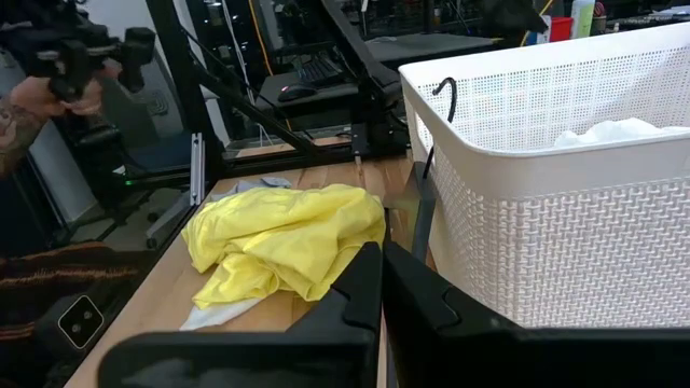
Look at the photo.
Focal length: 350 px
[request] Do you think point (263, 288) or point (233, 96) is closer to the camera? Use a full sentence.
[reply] The nearer to the camera, of point (263, 288) and point (233, 96), is point (263, 288).
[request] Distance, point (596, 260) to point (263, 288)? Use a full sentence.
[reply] In the real scene, point (596, 260) and point (263, 288) are separated by 338 mm, point to point.
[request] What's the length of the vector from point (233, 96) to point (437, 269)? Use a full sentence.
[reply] Measured in 3D, the distance from point (233, 96) to point (437, 269) is 524 mm.
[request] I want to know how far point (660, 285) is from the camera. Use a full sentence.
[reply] Measured from the camera, point (660, 285) is 193 mm away.
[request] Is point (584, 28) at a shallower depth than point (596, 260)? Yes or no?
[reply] No.
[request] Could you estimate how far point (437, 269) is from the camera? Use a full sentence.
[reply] From the look of it, point (437, 269) is 400 mm from the camera.
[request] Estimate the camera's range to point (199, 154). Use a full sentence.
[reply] The camera sees point (199, 154) at a depth of 699 mm.
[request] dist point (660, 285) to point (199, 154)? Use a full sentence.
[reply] The vector from point (660, 285) to point (199, 154) has a length of 707 mm.
